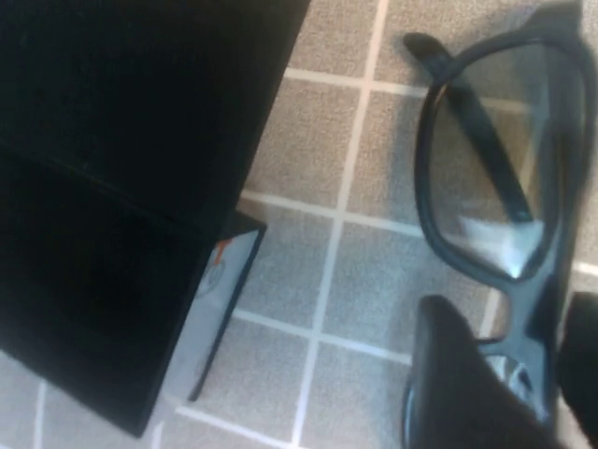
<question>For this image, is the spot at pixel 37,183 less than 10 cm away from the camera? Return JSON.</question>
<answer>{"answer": false}</answer>
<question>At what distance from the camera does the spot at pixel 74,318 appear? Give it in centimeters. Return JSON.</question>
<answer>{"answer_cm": 16.1}</answer>
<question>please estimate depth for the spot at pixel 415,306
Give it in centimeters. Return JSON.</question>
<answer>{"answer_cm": 17.1}</answer>
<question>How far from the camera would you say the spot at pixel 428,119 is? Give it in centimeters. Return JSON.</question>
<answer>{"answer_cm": 16.2}</answer>
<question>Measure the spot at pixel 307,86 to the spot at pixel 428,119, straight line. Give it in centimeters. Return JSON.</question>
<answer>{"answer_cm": 3.8}</answer>
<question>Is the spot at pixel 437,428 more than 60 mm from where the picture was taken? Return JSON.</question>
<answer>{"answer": false}</answer>
